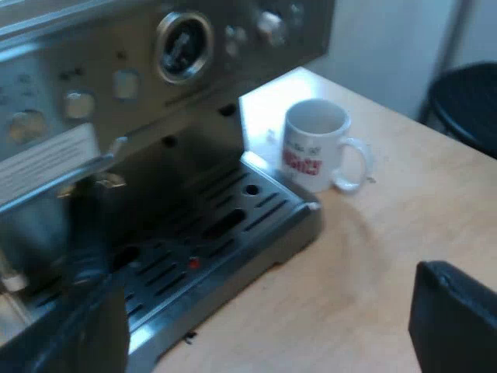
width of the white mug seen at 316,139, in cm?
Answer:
10.0
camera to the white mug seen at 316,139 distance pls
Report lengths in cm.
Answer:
54.3
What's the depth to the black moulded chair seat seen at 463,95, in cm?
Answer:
115.7
